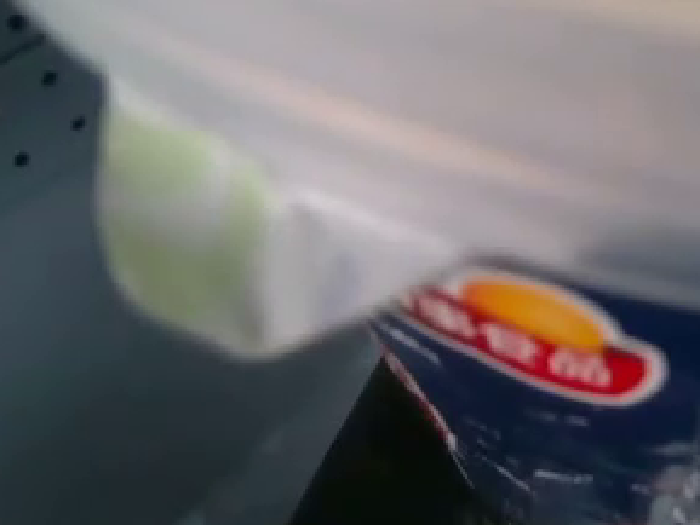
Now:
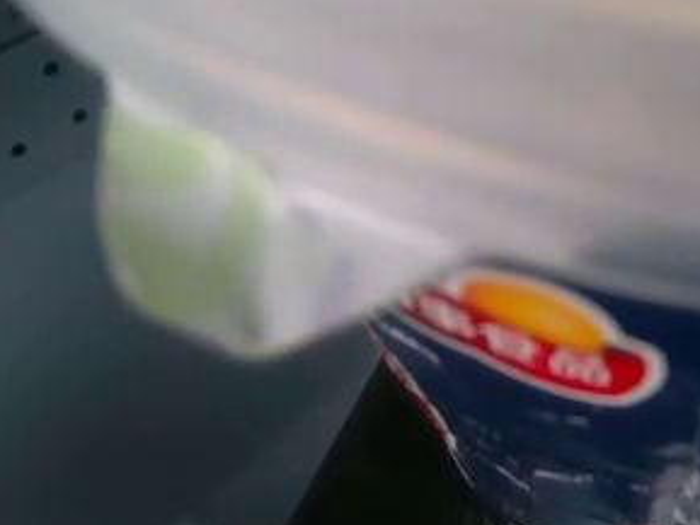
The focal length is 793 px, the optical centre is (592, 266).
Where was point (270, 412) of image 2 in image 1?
[267, 414]
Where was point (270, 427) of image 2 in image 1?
[268, 428]
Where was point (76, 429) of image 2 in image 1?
[79, 432]
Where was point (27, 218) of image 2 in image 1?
[30, 227]
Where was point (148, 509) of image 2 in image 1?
[150, 509]
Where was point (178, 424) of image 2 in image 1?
[178, 426]
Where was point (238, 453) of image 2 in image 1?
[237, 454]
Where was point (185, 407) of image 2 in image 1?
[185, 410]
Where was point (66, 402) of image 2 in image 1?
[69, 406]
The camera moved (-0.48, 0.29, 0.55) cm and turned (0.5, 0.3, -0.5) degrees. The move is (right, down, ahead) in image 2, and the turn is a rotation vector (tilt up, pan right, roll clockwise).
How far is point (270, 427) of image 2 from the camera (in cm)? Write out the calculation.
In image 1: (268, 428)
Lens distortion: small
Without the rotation = (268, 428) rotated by (-0.5, -0.3, 0.5) degrees = (261, 433)
Parallax in x = 261 - 270 = -9 px, too small to triangulate
Depth by eye: about 24.7 cm
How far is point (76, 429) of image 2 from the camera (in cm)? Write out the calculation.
In image 1: (79, 432)
Lens distortion: small
Without the rotation = (79, 432) rotated by (-0.5, -0.3, 0.5) degrees = (71, 435)
Parallax in y = 435 - 429 = 6 px, too small to triangulate
Depth by eye: about 23.3 cm
